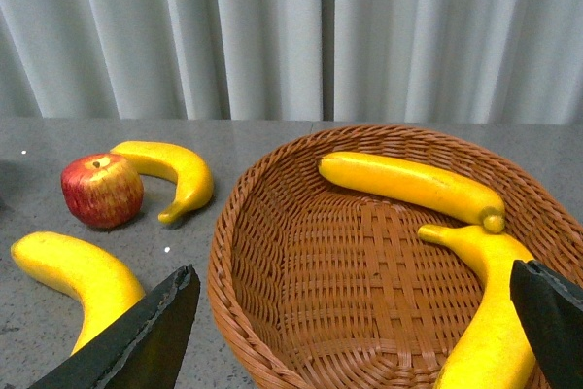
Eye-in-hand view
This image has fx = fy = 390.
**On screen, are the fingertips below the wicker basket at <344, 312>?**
no

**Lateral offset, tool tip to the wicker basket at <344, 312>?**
0.6in to the right

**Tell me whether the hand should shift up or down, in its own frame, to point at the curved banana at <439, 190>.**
down

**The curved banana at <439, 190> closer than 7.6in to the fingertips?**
no

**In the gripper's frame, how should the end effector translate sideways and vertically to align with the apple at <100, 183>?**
8.1in to the left / 4.3in down

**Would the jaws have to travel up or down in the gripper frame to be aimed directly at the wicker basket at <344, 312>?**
down

